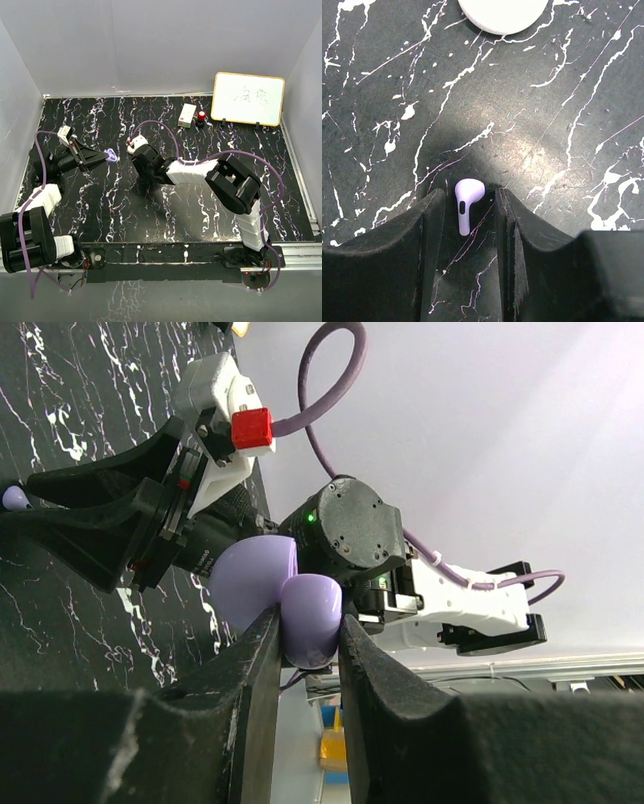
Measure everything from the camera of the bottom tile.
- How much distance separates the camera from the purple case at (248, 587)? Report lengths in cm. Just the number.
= 15.4
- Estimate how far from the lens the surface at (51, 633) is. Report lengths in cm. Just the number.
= 28.2
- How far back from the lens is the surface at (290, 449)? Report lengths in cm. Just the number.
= 85.6
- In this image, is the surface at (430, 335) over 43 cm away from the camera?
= yes
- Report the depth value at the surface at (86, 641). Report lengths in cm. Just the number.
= 31.3
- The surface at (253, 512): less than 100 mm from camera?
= no
